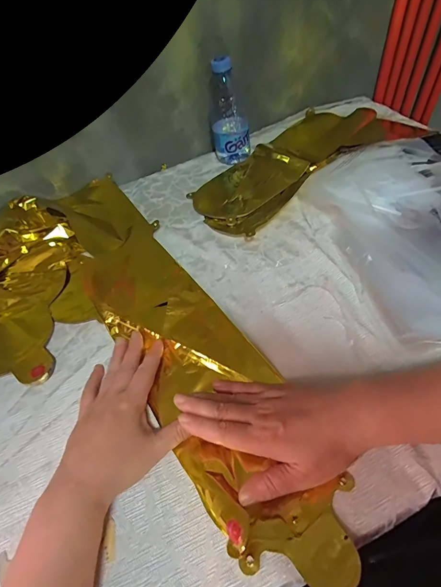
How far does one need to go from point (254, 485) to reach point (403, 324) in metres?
0.226

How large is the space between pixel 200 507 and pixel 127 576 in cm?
6.8

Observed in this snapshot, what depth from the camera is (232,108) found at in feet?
1.746

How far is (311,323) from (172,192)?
34.8 centimetres

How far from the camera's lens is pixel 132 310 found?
0.403 metres

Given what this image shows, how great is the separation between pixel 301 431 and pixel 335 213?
32.3 cm

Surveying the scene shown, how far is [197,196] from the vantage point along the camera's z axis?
0.559 m

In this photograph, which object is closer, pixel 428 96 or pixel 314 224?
pixel 314 224

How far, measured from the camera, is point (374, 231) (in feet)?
1.355

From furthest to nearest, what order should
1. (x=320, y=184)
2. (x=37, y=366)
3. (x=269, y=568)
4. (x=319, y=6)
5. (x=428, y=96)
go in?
1. (x=428, y=96)
2. (x=319, y=6)
3. (x=320, y=184)
4. (x=37, y=366)
5. (x=269, y=568)

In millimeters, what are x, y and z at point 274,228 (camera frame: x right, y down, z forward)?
(82, -99, 481)

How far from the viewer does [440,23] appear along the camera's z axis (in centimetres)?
64.7

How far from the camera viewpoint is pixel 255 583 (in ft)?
0.757

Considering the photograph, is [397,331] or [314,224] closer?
[397,331]

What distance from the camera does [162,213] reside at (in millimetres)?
536

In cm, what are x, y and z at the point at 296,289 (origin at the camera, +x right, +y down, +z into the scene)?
(9.6, -0.5, 40.6)

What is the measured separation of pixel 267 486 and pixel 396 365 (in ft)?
0.568

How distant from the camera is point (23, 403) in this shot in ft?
1.165

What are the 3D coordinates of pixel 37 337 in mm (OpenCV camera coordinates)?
(-230, 55, 407)

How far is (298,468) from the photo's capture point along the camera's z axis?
25.3cm

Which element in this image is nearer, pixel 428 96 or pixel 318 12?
pixel 318 12

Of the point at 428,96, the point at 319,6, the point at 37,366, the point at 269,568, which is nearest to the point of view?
the point at 269,568

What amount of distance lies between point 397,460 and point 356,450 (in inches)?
1.81
